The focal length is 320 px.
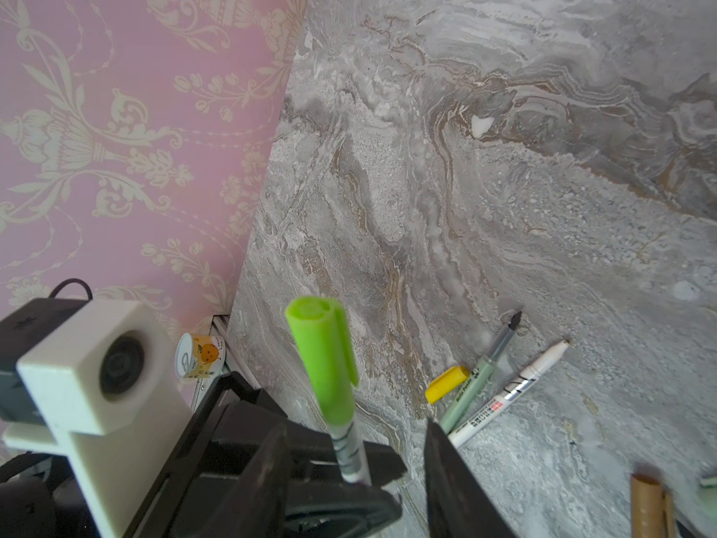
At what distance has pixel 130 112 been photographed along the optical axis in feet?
1.526

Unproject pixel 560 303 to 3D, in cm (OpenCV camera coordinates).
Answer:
(14.0, 2.2, 22.3)

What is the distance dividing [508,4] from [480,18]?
0.080 feet

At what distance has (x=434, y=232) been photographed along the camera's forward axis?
0.299 meters

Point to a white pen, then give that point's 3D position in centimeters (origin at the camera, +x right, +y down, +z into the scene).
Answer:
(510,392), at (10.9, 8.3, 23.2)

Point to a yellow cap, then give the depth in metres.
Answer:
(446,384), 0.267 metres

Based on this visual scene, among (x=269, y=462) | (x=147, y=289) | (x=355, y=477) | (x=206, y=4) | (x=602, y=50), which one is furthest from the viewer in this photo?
(x=147, y=289)

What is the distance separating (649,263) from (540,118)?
121 millimetres

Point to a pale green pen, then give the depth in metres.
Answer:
[481,377], 0.246 metres

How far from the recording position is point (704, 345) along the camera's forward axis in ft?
0.573

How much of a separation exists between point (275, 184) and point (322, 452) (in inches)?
17.99

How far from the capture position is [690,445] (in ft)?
0.576

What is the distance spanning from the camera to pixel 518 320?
23.6 centimetres

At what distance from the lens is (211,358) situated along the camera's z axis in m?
0.576

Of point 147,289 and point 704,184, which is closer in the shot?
point 704,184

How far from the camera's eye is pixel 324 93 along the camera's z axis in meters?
0.448

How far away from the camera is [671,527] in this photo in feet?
0.571

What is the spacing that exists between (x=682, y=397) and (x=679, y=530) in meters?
0.063

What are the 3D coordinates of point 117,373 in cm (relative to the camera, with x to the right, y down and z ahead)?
(-7.9, 3.2, 10.4)

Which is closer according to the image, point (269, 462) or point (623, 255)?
point (269, 462)
